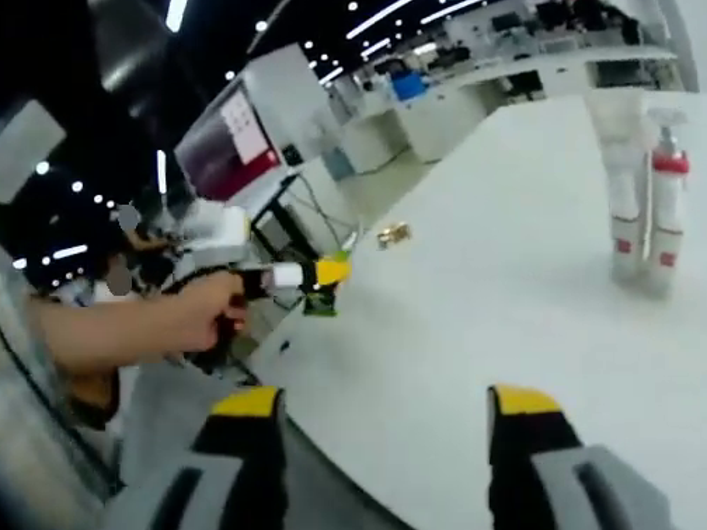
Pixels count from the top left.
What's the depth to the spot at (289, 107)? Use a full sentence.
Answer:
From the lens, the spot at (289, 107) is about 383.6 centimeters away.
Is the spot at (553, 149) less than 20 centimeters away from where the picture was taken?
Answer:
no
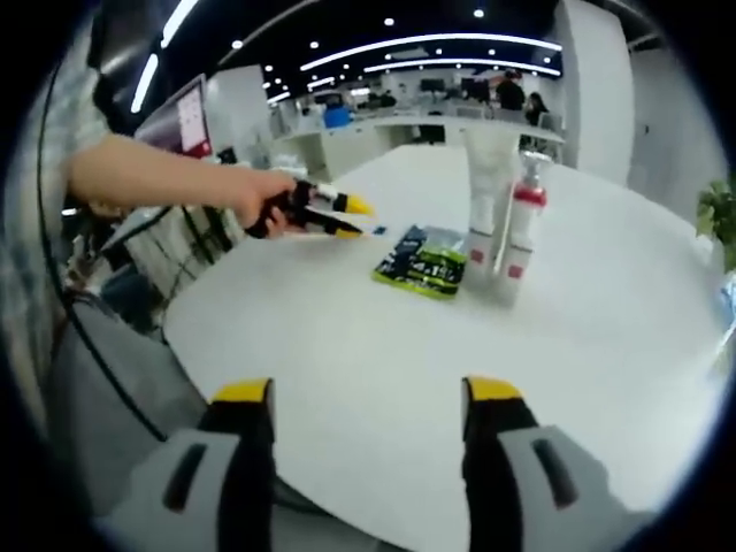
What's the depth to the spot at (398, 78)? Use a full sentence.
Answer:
From the lens, the spot at (398, 78) is about 389.4 centimeters away.
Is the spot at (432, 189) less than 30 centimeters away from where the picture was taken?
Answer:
no
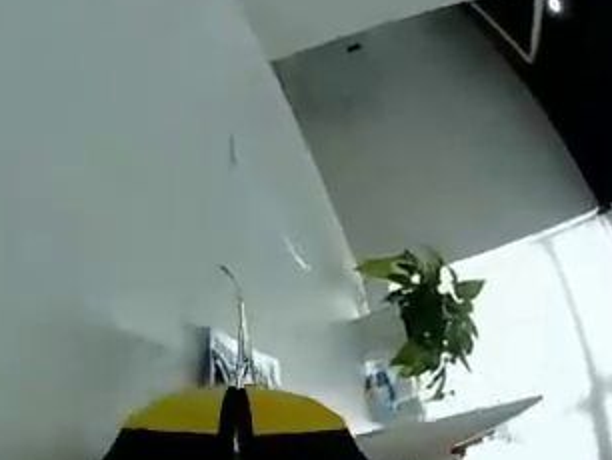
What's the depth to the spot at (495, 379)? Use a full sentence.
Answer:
From the lens, the spot at (495, 379) is about 225.6 centimeters away.
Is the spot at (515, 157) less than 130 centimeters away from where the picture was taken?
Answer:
no
